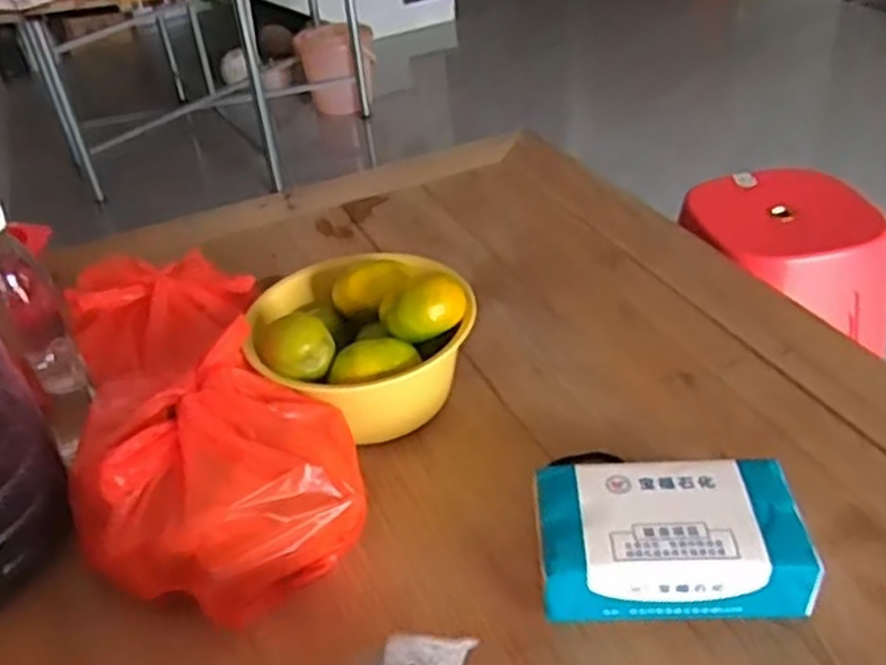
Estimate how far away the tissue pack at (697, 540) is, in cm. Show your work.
Edges: (539, 549), (815, 544)
Physical size ≈ 17.4 cm
Size in the image = √((815 − 539)² + (549 − 544)²) = 276 px
Focal length ≈ 840 px
Depth = focal length × physical size ÷ size in the image = 840 × 17.4 ÷ 276 = 53.0 cm
